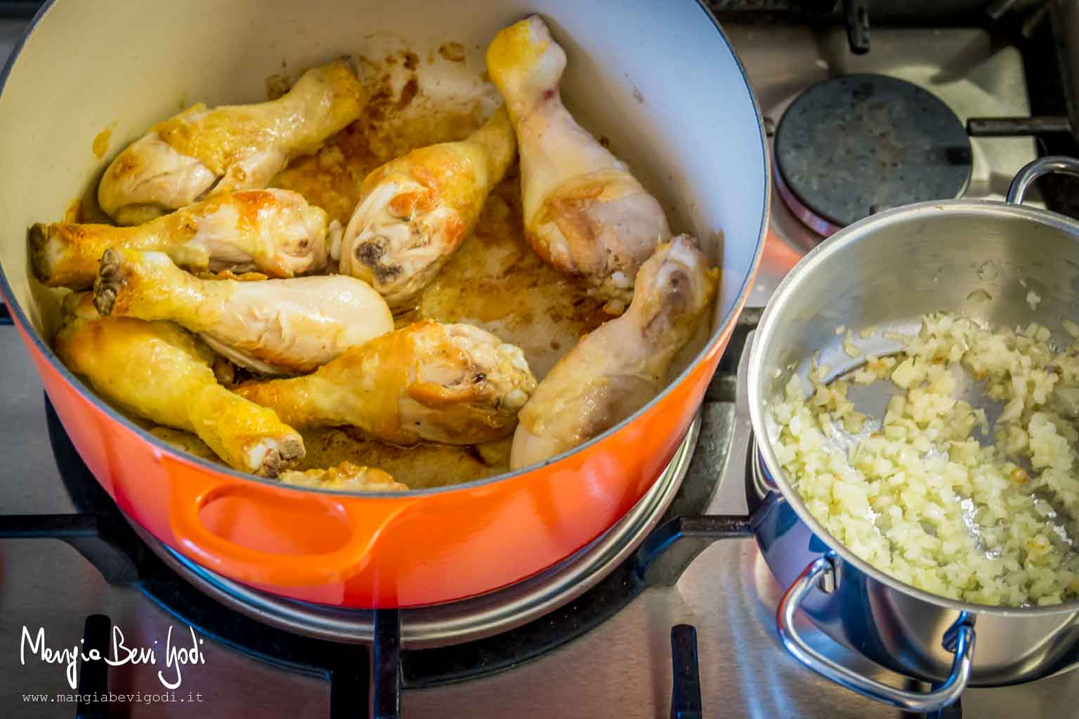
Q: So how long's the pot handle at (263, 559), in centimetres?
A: 7.0 centimeters
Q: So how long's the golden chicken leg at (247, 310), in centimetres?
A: 12.1 centimeters
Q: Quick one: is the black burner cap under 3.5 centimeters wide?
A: nope
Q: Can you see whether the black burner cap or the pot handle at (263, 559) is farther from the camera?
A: the black burner cap
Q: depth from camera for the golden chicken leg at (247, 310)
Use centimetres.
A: 64.0 centimeters
